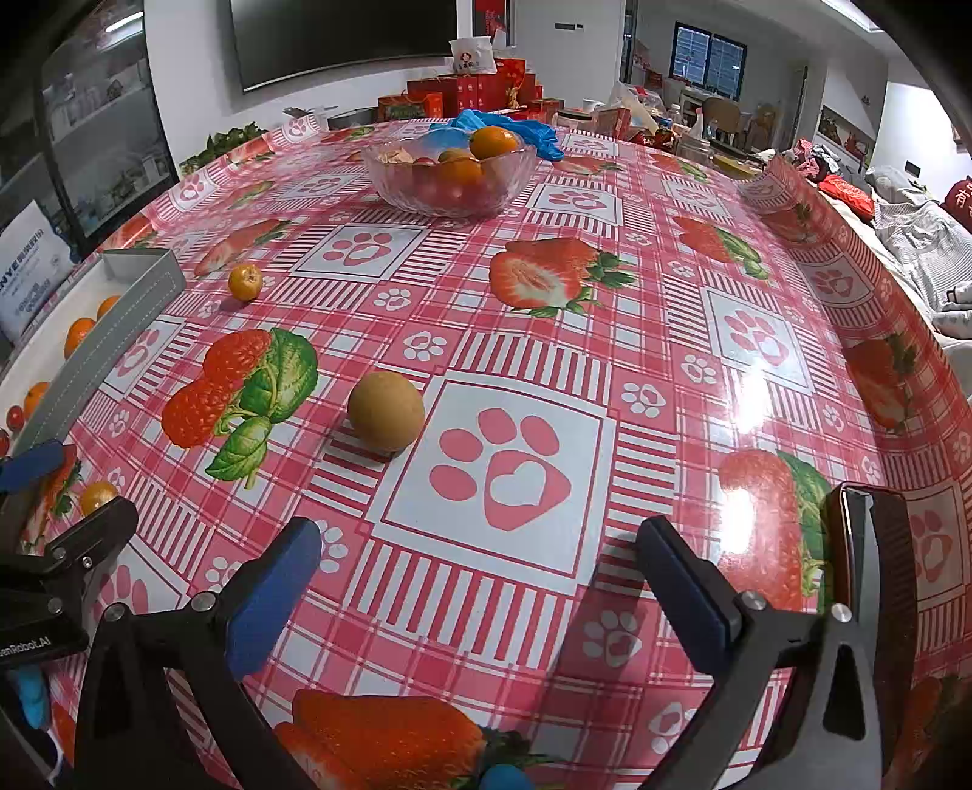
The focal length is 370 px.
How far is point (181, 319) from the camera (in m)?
0.19
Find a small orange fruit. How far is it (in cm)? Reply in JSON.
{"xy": [244, 278], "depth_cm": 17.9}
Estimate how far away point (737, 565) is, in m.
0.10
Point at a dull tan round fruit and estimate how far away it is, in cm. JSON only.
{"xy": [386, 409], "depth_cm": 11.7}
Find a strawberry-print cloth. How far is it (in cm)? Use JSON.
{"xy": [477, 577], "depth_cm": 10.7}
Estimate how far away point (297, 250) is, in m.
0.23
